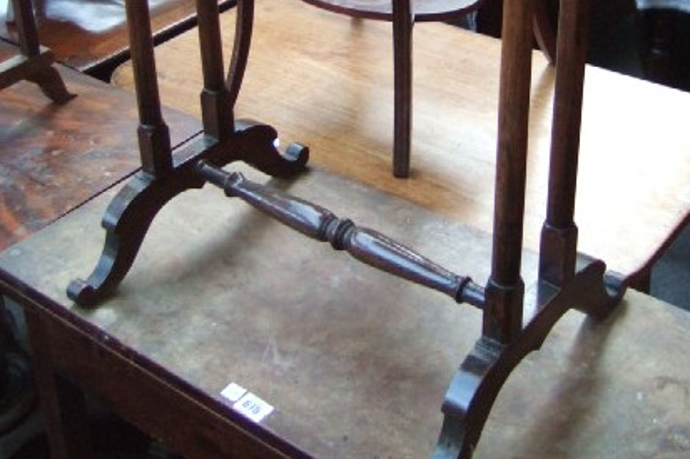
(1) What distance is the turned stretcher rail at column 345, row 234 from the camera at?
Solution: 1.56 m
